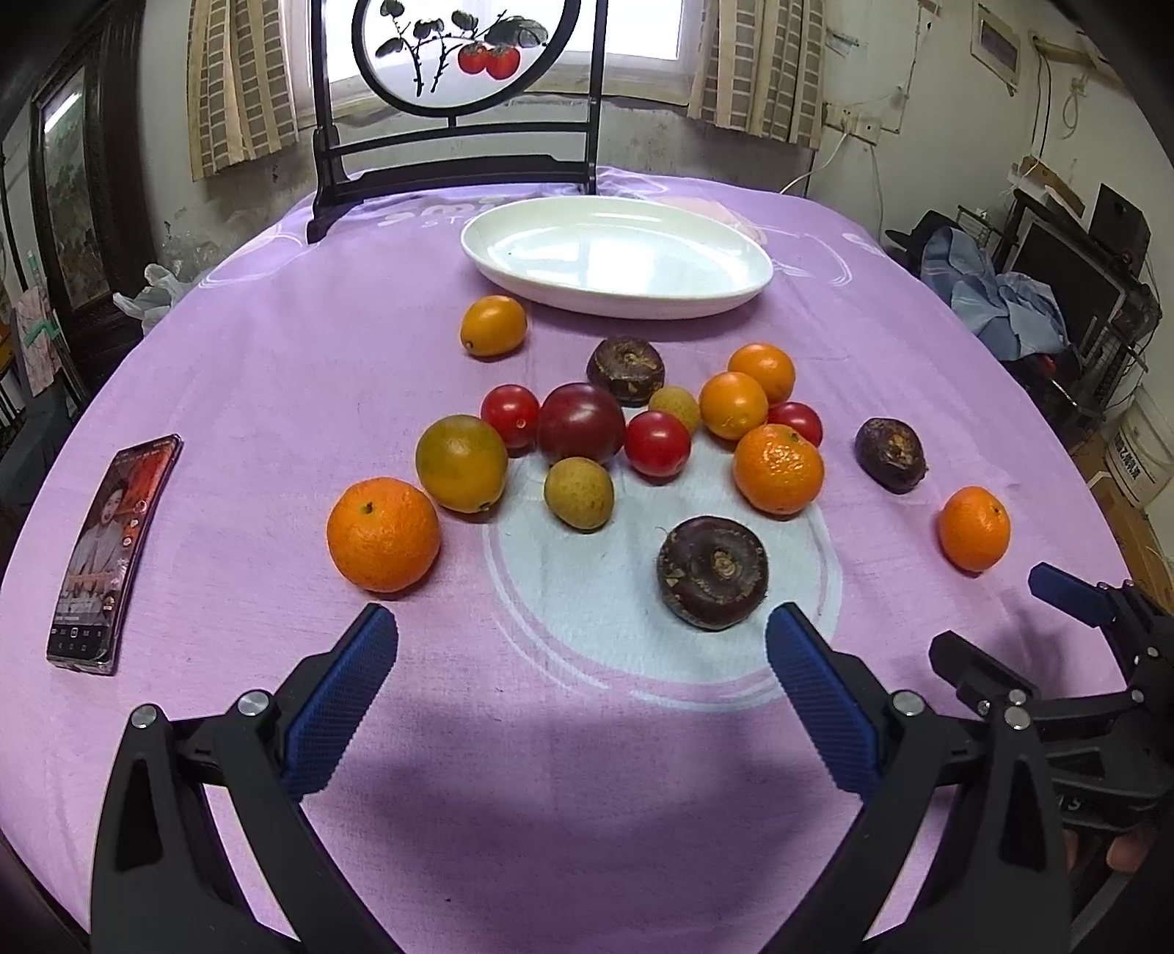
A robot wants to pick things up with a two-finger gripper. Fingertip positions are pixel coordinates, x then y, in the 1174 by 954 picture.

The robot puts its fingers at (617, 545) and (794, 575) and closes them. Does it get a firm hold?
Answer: Yes

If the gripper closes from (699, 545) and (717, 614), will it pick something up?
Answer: No

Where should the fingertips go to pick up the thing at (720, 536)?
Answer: [[638, 536], [780, 624]]

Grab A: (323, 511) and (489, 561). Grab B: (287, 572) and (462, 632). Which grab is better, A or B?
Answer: A

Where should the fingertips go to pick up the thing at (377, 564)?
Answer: [[322, 589], [462, 506]]

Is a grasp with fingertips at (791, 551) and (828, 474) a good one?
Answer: No

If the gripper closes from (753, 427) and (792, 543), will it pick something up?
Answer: No

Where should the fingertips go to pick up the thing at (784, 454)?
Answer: [[713, 468], [827, 495]]

